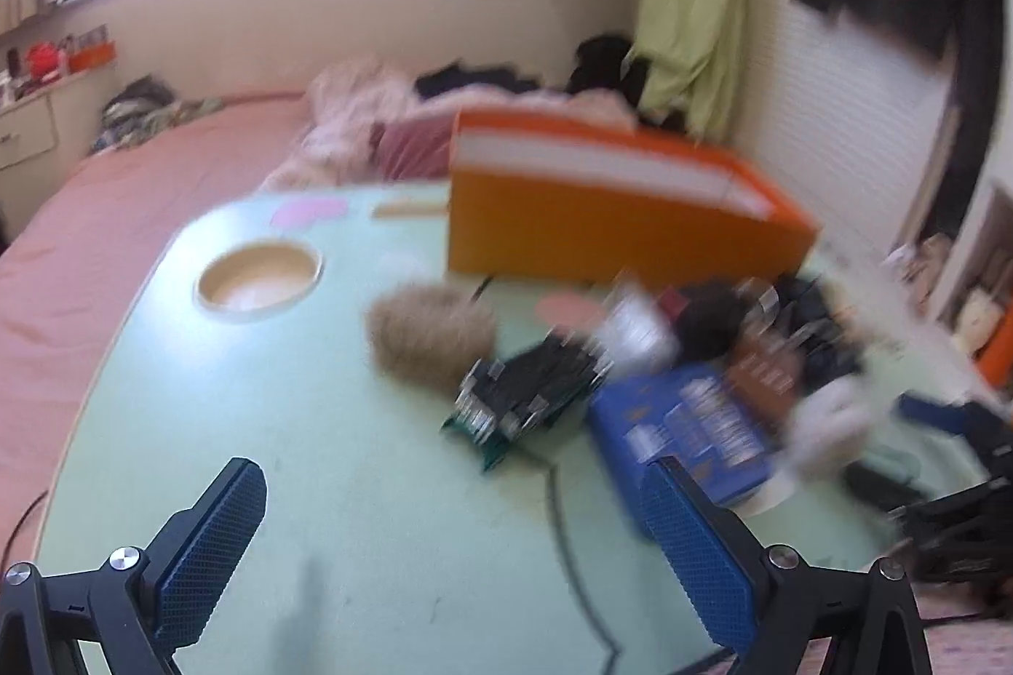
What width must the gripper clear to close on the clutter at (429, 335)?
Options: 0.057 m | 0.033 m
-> 0.057 m
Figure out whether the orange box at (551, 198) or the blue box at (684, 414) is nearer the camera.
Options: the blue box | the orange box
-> the blue box
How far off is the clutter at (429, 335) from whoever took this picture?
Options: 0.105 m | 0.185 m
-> 0.185 m
